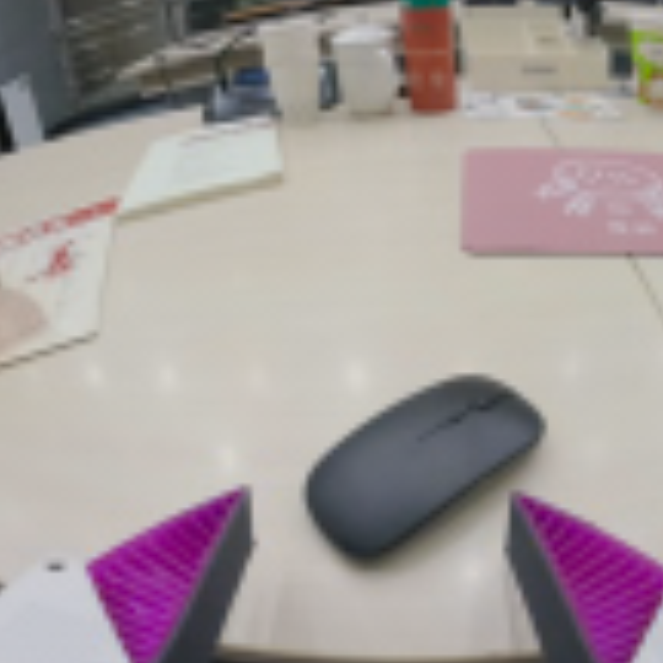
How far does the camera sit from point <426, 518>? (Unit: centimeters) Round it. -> 20 centimeters
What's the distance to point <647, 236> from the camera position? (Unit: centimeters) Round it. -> 35 centimeters
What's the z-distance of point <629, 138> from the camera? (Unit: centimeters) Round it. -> 51 centimeters
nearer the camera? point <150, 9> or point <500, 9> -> point <500, 9>
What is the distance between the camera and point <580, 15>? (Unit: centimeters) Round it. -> 67 centimeters
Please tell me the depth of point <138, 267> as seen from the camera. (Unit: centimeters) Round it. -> 44 centimeters
